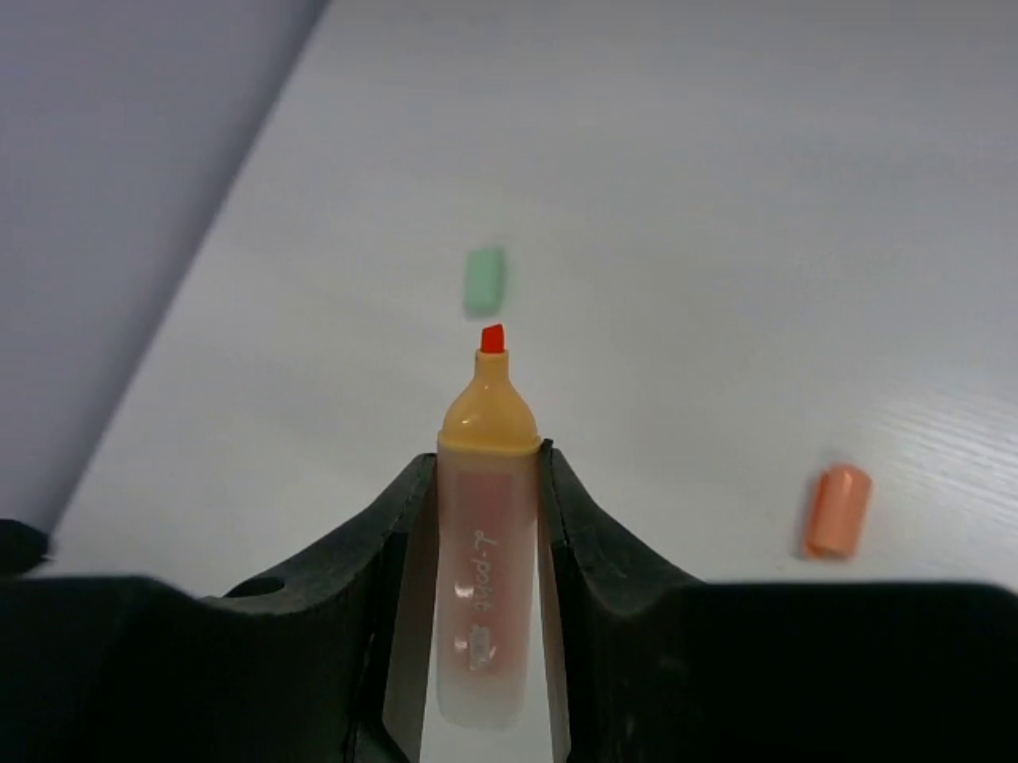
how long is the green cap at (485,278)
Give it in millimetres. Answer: 47
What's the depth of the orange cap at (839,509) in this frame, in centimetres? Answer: 27.9
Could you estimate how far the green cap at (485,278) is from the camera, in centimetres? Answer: 40.8
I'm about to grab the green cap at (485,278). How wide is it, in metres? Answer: 0.027
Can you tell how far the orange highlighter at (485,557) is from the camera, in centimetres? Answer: 14.5
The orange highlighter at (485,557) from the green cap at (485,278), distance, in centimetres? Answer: 28.5
